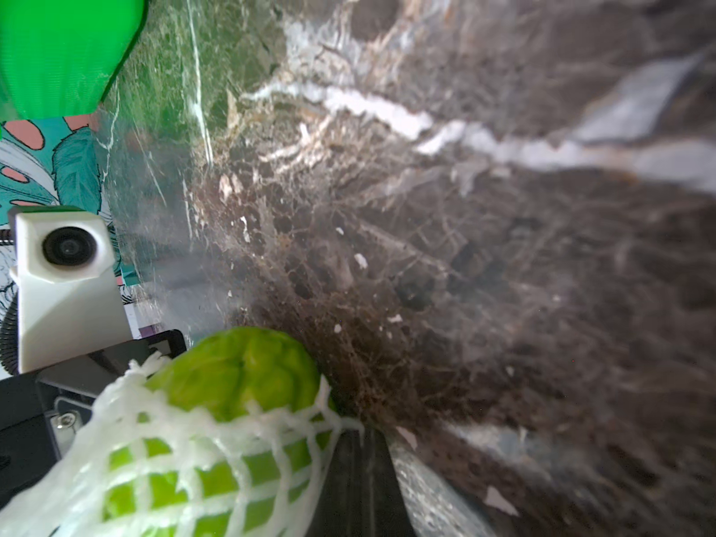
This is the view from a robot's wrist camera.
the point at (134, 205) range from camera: 0.341 metres.
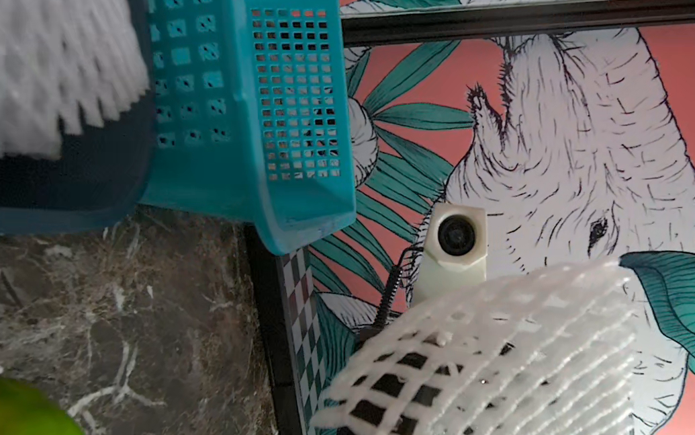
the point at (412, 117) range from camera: 0.735 metres.
